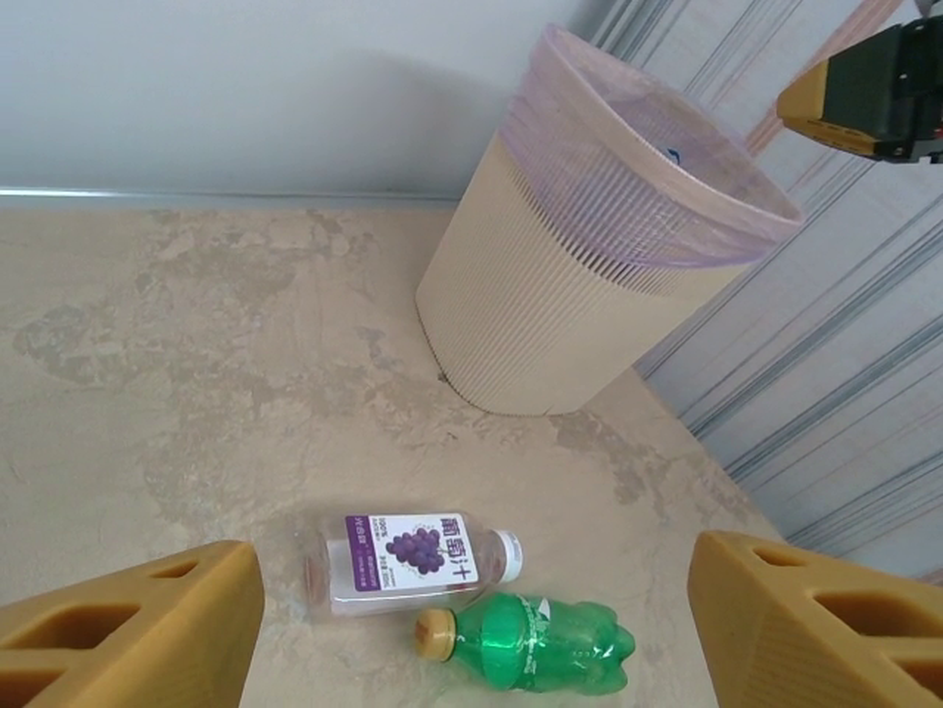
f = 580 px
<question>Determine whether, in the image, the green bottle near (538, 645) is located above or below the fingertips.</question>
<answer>Below</answer>
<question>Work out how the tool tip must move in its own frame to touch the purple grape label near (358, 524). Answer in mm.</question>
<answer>Left 74 mm, down 203 mm, forward 226 mm</answer>
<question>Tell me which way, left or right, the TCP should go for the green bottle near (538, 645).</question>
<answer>Right</answer>
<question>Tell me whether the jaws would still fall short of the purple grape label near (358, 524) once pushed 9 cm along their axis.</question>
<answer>Yes</answer>
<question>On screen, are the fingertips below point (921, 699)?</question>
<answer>No</answer>
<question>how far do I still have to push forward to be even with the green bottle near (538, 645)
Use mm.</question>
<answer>182 mm</answer>
